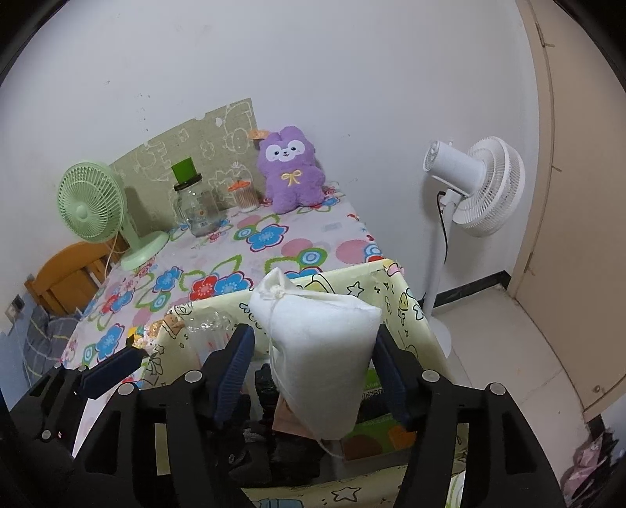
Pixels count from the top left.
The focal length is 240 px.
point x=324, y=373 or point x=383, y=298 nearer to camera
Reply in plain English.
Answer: Point x=324, y=373 sits closer.
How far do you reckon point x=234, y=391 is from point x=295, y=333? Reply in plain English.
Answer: ~0.037 metres
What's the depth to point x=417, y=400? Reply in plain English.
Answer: Somewhere near 0.066 metres.
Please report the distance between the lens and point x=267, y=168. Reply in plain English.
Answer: Roughly 0.508 metres from the viewpoint.
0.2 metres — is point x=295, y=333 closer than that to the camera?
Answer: yep
